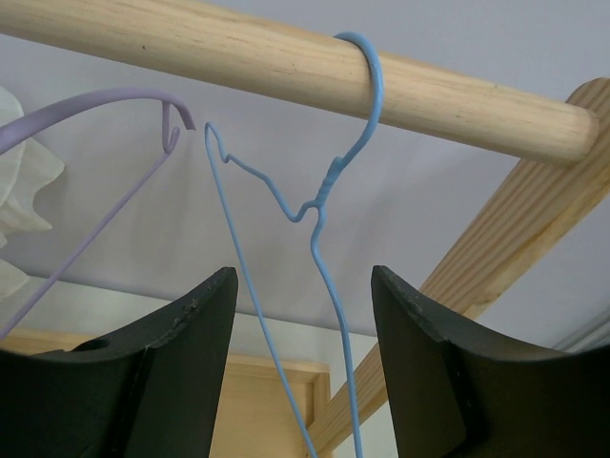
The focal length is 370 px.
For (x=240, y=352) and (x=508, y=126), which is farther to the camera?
(x=240, y=352)

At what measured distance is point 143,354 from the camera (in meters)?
0.067

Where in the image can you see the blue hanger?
(328, 176)

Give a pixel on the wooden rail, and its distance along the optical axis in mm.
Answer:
(238, 57), 150 mm

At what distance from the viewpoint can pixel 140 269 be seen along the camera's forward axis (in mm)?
651

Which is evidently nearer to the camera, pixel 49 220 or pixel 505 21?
pixel 505 21

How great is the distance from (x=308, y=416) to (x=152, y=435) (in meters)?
0.588

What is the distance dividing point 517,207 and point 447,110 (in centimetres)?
8.8

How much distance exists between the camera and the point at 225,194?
52.6 centimetres

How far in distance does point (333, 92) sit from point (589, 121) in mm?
120

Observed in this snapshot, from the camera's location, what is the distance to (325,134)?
0.455 m

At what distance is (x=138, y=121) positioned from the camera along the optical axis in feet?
1.499

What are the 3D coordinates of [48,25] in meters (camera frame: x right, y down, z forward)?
(-0.095, -0.075, 0.138)

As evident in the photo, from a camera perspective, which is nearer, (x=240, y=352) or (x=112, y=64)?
(x=112, y=64)

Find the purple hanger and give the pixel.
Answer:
(95, 104)

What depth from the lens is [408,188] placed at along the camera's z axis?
0.507 m

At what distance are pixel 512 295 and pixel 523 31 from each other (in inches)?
17.96

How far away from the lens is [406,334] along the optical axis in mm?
99

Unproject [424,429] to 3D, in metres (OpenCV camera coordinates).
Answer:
(0.028, 0.047, 0.085)

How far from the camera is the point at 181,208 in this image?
547 millimetres
